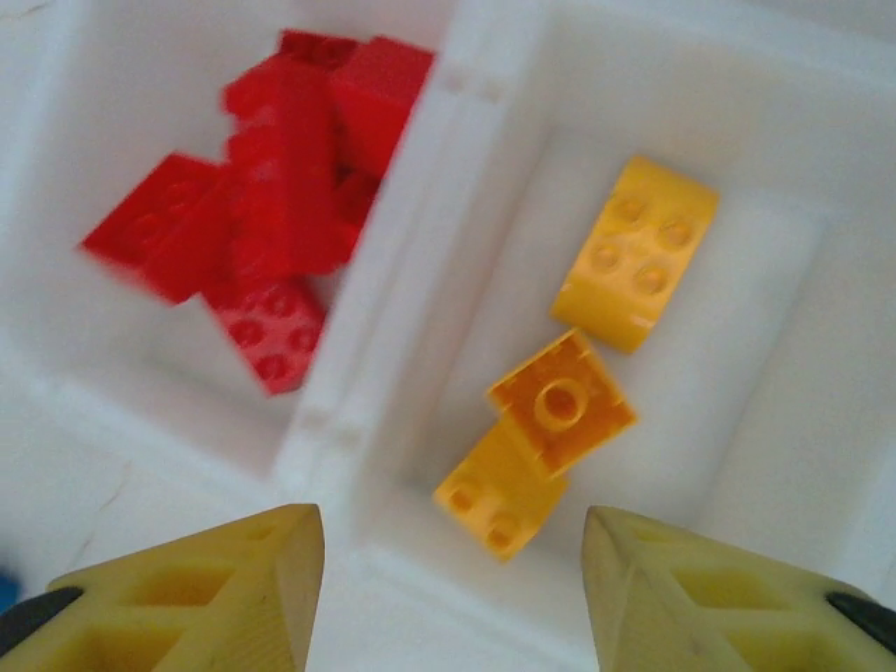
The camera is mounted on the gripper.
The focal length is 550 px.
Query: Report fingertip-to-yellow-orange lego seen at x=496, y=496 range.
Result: About 0.080 m.
